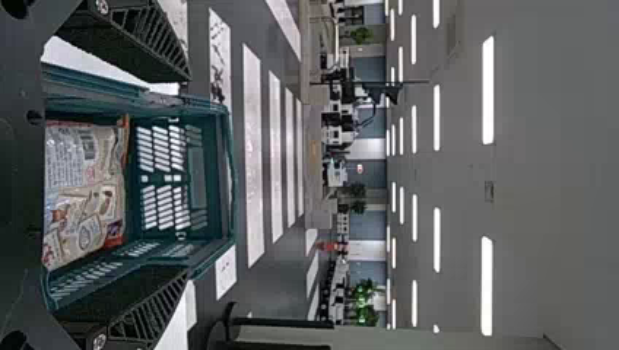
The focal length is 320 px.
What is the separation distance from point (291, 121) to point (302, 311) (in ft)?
12.324

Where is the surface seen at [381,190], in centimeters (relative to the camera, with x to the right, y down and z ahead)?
(311.0, 72.6, 1370.0)

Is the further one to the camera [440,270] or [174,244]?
[440,270]

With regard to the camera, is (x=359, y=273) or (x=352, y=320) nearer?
(x=352, y=320)

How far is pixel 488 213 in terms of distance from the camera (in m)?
3.862

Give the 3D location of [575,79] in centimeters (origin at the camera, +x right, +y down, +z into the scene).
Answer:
(198.6, -70.4, 234.1)

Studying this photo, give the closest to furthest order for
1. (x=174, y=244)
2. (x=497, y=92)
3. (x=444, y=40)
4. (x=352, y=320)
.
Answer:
(x=174, y=244) < (x=497, y=92) < (x=444, y=40) < (x=352, y=320)

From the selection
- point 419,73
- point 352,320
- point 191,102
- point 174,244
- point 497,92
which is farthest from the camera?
point 352,320

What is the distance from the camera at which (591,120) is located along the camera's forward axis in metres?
2.176

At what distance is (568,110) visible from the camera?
94.82 inches

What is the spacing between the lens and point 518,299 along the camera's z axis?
3.129m

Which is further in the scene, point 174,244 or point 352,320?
point 352,320

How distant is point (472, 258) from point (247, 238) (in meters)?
3.160

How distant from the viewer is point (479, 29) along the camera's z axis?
409.9 centimetres

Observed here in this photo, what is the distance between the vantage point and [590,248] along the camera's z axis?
219.5 centimetres

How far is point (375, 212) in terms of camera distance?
1379.9 cm

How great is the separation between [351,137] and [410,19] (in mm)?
3742

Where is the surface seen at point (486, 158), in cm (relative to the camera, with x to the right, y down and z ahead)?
(218.6, -19.0, 388.7)

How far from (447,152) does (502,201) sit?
215.8cm

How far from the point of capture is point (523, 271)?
3.066m

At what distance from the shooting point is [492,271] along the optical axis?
374.5 centimetres

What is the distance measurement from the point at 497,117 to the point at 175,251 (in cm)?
403.0

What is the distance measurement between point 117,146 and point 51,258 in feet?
0.457
